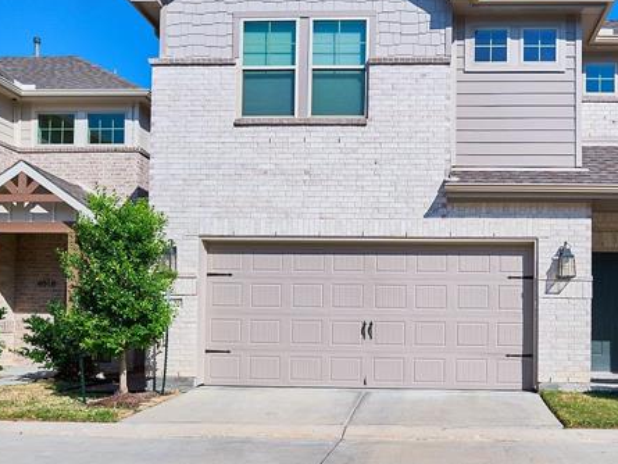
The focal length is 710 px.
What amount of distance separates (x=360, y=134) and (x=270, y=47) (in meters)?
2.18

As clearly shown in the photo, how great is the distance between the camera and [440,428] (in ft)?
27.6

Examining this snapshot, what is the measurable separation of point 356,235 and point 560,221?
10.9ft

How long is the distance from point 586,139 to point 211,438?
9.88 m

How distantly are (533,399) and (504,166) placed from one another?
4093 millimetres

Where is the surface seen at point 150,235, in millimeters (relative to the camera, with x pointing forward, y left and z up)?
(11475, 2336, -99)

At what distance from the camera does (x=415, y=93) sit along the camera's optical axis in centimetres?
1198

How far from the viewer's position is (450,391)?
11040 mm

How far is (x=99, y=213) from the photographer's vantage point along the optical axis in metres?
11.3

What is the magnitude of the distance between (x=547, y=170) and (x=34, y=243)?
1176 cm

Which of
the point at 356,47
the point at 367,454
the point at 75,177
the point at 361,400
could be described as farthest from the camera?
the point at 75,177

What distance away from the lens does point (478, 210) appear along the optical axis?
1138 centimetres

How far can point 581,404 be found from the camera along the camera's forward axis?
9328mm

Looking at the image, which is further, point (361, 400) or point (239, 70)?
point (239, 70)

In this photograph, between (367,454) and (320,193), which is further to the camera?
(320,193)

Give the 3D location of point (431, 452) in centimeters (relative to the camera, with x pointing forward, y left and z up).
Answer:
(749, -134, -241)

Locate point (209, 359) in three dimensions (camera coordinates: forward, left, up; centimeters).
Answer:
(1206, 161, -213)

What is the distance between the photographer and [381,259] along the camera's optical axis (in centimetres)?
1175

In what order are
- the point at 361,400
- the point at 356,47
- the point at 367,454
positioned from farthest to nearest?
the point at 356,47, the point at 361,400, the point at 367,454

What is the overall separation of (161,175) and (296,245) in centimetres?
252

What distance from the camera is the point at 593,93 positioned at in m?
14.4

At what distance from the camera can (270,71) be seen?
12.7 m

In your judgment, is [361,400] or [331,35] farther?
[331,35]
